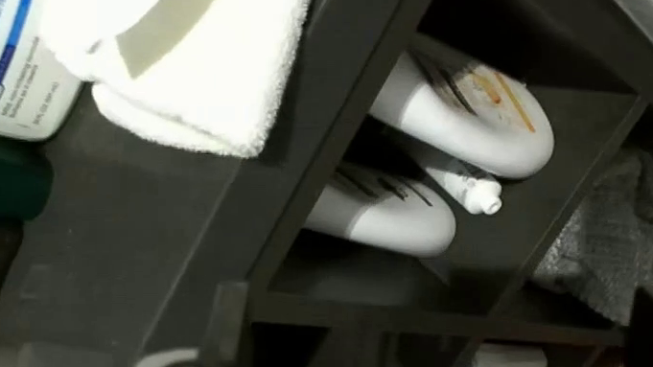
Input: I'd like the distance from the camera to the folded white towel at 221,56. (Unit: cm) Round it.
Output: 28 cm.
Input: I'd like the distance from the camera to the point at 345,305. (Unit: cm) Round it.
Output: 41 cm.
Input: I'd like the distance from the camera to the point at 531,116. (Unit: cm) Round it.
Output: 51 cm.
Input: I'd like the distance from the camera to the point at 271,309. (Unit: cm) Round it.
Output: 36 cm.
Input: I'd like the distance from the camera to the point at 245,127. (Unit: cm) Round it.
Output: 27 cm.
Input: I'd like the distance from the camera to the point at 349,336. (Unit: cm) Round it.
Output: 60 cm.
